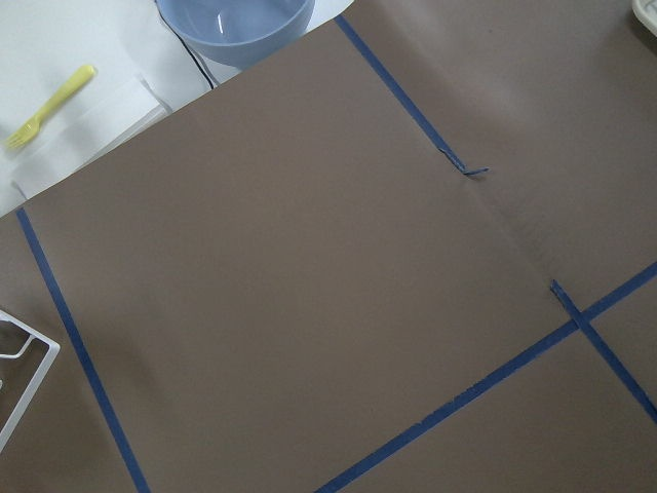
### is pixel (x=260, y=102) nearer to camera compared to pixel (x=374, y=402)
Yes or no?
no

### What depth does the camera see pixel (x=428, y=136) at? Give it in inches. A rough figure will do. Say it as you would aloud.
eighteen inches

### Need depth of pixel (x=492, y=362) from the camera. Give it in inches. A rough figure will do. Say it as you would aloud.
sixteen inches

### Camera-to-pixel (x=523, y=185) range? Give it in inches. A rough figure will do. Say it as you would aloud.
eighteen inches

### Tell me how far it is between pixel (x=492, y=362) and pixel (x=523, y=185). Give it in inches. A rough figure will do. Say it as you would aloud.
seven inches

### How far away does pixel (x=610, y=142) sit from the point where this was shot? Give it in inches. A rough figure will do. Say it as you would aloud.
eighteen inches

### Camera-to-pixel (x=508, y=159) range? Give it in inches. A rough figure will do. Say it as you would aloud.
eighteen inches

